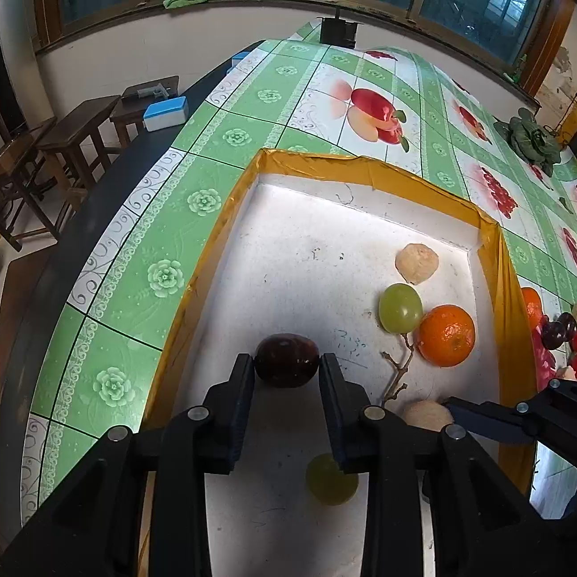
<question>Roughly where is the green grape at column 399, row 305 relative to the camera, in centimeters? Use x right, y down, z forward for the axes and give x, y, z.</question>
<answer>(6.0, 0.8, 13.6)</answer>
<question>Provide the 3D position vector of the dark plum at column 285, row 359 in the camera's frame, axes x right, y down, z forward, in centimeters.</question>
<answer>(0.0, 2.9, 11.2)</answer>
